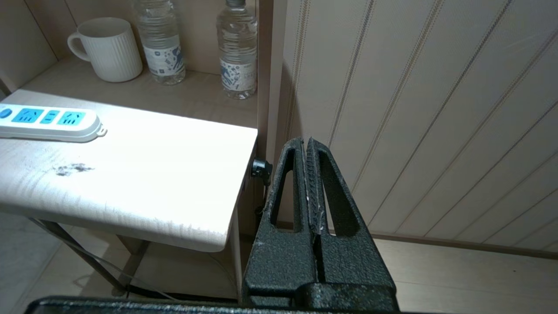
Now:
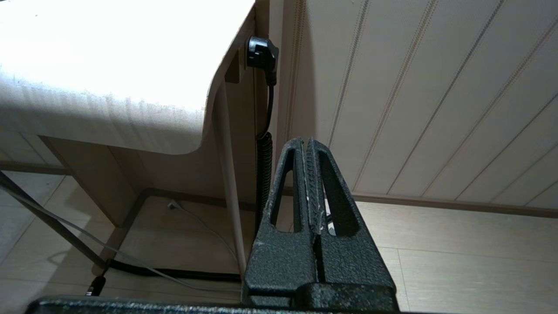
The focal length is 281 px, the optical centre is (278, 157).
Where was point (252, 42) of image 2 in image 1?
[254, 164]
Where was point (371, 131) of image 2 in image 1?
[349, 184]
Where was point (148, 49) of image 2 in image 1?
[190, 189]
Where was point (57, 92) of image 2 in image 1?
[137, 220]
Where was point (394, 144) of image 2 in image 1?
[369, 194]
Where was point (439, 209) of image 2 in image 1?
[410, 244]
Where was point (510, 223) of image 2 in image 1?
[469, 257]
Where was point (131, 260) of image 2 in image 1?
[145, 284]
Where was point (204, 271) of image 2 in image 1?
[207, 295]
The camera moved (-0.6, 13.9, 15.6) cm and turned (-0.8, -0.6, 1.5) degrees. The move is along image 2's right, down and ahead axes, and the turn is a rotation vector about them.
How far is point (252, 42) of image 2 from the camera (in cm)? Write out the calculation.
In image 1: (254, 164)
Lens distortion: small
Without the rotation = (254, 164) rotated by (0.8, 0.6, -1.5) degrees = (257, 161)
Disparity in y = 161 - 42 = 119 px
Pixels from centre = 161 - 157 = 4 px
Depth = (focal length * move down - pixels from centre * move ahead) / disparity = (281 * 13.9 - 4 * 15.6) / 119 = (3905.9 - 62.4) / 119 = 3843.5 / 119 = 32.3 cm
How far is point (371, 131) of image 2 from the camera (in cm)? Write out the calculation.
In image 1: (349, 184)
Lens distortion: small
Without the rotation = (349, 184) rotated by (0.8, 0.6, -1.5) degrees = (353, 178)
Disparity in y = 178 - 131 = 47 px
Pixels from centre = 178 - 157 = 21 px
Depth = (focal length * move down - pixels from centre * move ahead) / disparity = (281 * 13.9 - 21 * 15.6) / 47 = (3905.9 - 327.6) / 47 = 3578.3 / 47 = 76.1 cm
